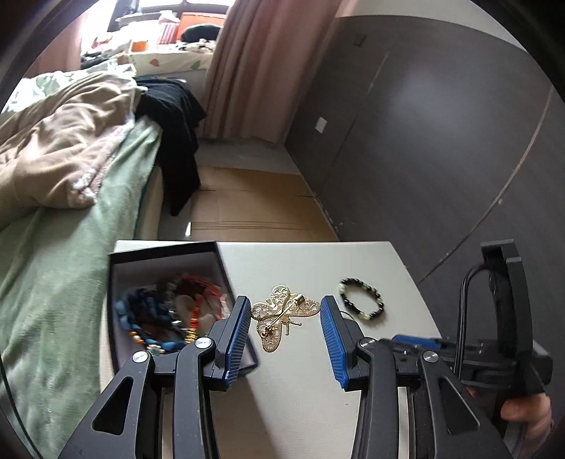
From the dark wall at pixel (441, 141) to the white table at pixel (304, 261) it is 26.0 inches.
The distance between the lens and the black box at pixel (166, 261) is 7.0 inches.
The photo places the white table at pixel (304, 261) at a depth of 11.3 inches.
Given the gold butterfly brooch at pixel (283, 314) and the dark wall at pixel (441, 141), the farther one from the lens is the dark wall.
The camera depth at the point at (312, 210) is 45.3 inches.
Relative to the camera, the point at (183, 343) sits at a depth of 5.7 inches.
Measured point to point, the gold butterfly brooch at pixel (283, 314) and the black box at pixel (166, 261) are 4.8 inches apart.
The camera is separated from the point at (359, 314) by 10.0 inches.
